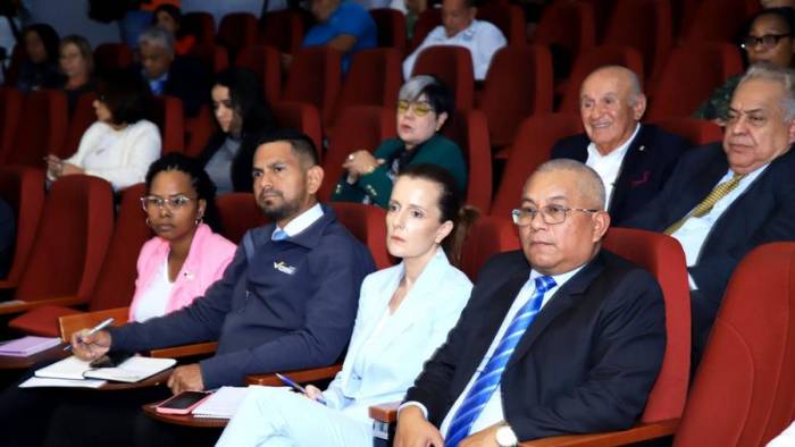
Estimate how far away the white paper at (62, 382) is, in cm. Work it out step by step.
Edges: (22, 382), (105, 383)
True span across the view ≈ 20.6 cm
Span in pixels = sqrt((105 - 22)^2 + (383 - 382)^2) = 83 px
Focal length ≈ 1240 px
Distance from the camera = focal length * true span / span in pixels = 1240 * 20.6 / 83 = 307.8 cm
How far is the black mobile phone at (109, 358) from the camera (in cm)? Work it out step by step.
Edges: (91, 361), (131, 357)
True span across the view ≈ 10.3 cm
Span in pixels = sqrt((131 - 91)^2 + (361 - 357)^2) = 40 px
Distance from the camera = focal length * true span / span in pixels = 1240 * 10.3 / 40 = 319.3 cm
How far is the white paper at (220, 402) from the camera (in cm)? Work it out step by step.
Edges: (191, 413), (250, 388)
True span across the view ≈ 14.4 cm
Span in pixels = sqrt((250 - 191)^2 + (413 - 388)^2) = 64 px
Distance from the camera = focal length * true span / span in pixels = 1240 * 14.4 / 64 = 279.0 cm
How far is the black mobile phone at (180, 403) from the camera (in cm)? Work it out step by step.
Edges: (157, 412), (211, 392)
True span across the view ≈ 13.2 cm
Span in pixels = sqrt((211 - 157)^2 + (412 - 392)^2) = 58 px
Distance from the camera = focal length * true span / span in pixels = 1240 * 13.2 / 58 = 282.2 cm
